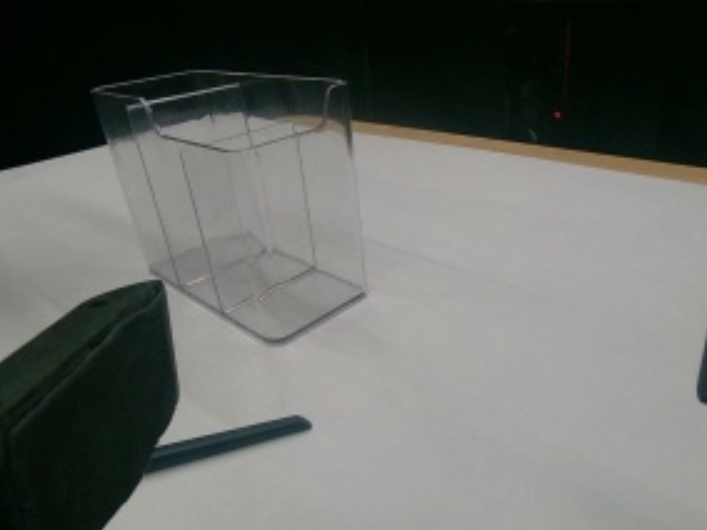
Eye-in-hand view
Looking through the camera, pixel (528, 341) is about two hundred twenty-three millimetres away.
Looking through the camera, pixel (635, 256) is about two hundred seventy-eight millimetres away.
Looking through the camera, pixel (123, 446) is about seventy-three millimetres away.
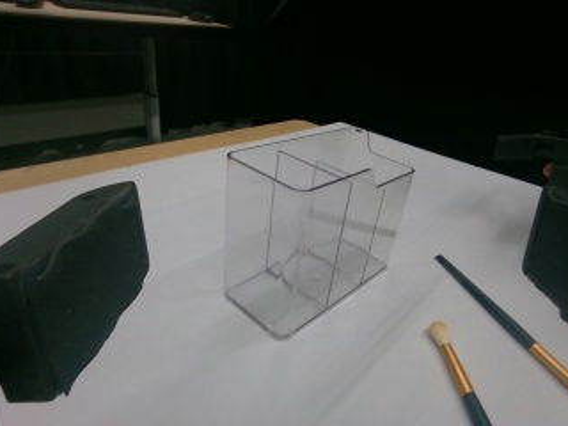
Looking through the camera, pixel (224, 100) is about two thousand six hundred fifty-three millimetres away.
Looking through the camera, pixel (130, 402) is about one hundred ninety-four millimetres away.
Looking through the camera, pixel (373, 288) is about two hundred eighty-nine millimetres away.
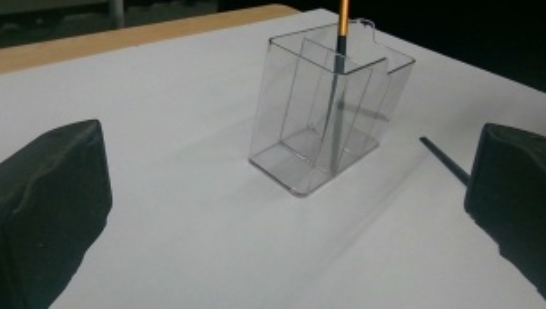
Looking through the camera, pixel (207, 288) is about two hundred sixteen millimetres away.
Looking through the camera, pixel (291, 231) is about two hundred sixty-four millimetres away.
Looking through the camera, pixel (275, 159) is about two hundred ninety-six millimetres away.
